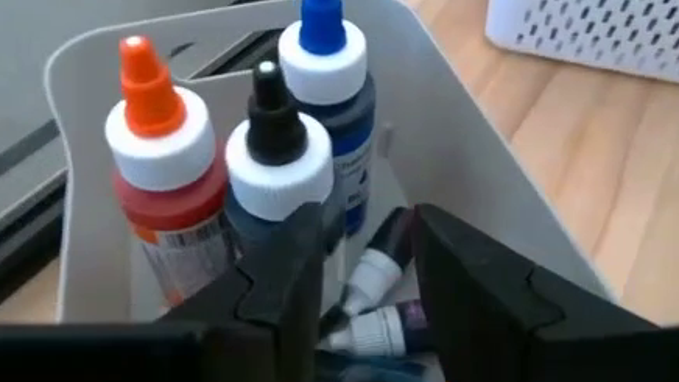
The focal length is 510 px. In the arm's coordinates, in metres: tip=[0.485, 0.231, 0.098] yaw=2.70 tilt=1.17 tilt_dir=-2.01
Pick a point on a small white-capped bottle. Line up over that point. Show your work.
Small white-capped bottle: at (376, 332)
Spot straight below the gripper: (355, 371)
Error right in the image: about 0.007 m
Error up in the image: about 0.012 m
Image right, in the arm's axes = (cos(yaw), sin(yaw)) = (cos(2.70), sin(2.70)) = (-0.904, 0.427)
Image up, in the arm's axes = (-sin(yaw), cos(yaw)) = (-0.427, -0.904)
Move = error right * image right + error up * image up = 0.007 * (-0.904, 0.427) + 0.012 * (-0.427, -0.904) = (-0.011, -0.008) m
New position = tip + move = (0.485, 0.231) + (-0.011, -0.008) = (0.474, 0.223) m
Distance to move = sqrt((-0.011)^2 + (-0.008)^2) = 0.014 m
Already lined up (within 0.02 m)? 0.014 < 0.02, so yes
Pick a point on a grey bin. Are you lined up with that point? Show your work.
Grey bin: at (447, 91)
Spot straight below the gripper: (355, 371)
Error right in the image: about 0.034 m
Error up in the image: about 0.082 m
Image right, in the arm's axes = (cos(yaw), sin(yaw)) = (cos(2.70), sin(2.70)) = (-0.904, 0.427)
Image up, in the arm's axes = (-sin(yaw), cos(yaw)) = (-0.427, -0.904)
Move = error right * image right + error up * image up = 0.034 * (-0.904, 0.427) + 0.082 * (-0.427, -0.904) = (-0.066, -0.060) m
New position = tip + move = (0.485, 0.231) + (-0.066, -0.060) = (0.419, 0.171) m
Distance to move = sqrt((-0.066)^2 + (-0.060)^2) = 0.089 m
Lined up (within 0.02 m)? 0.089 >= 0.02, so no
